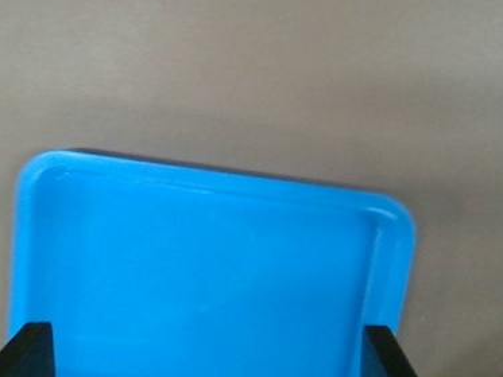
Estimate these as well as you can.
**What distance lies between the blue tray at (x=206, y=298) and the tips of the gripper, in inches?**
12 in

